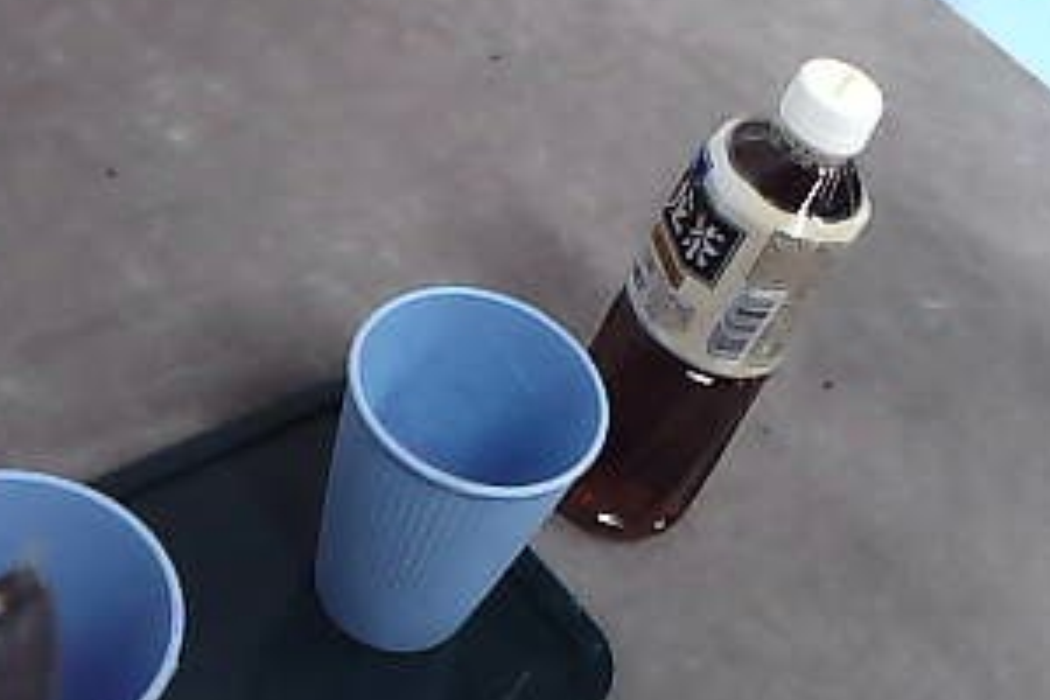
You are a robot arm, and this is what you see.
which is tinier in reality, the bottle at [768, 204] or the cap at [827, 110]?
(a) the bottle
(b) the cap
(b)
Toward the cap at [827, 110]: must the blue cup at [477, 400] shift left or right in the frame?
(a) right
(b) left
(a)
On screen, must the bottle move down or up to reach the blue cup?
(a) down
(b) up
(a)
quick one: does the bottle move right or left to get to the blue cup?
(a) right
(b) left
(b)
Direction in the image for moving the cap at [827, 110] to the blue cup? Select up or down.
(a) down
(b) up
(a)
